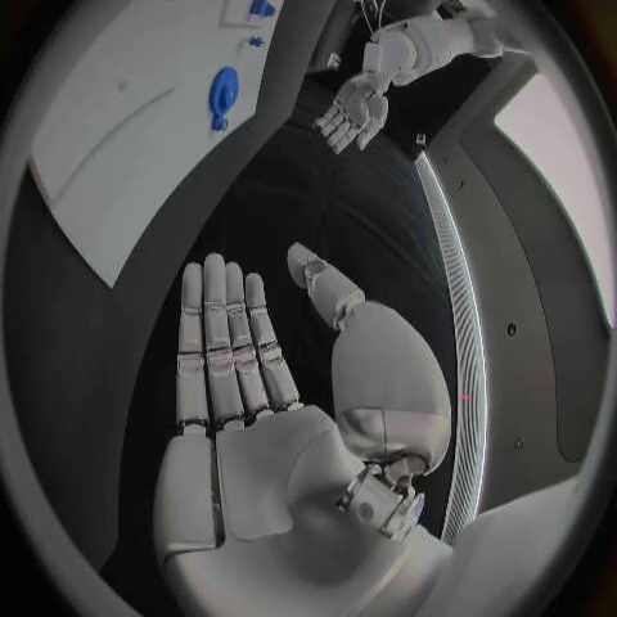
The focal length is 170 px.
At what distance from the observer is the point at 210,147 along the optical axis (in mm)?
210

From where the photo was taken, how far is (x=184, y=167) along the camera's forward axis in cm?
17.7

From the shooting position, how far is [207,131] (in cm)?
18.3
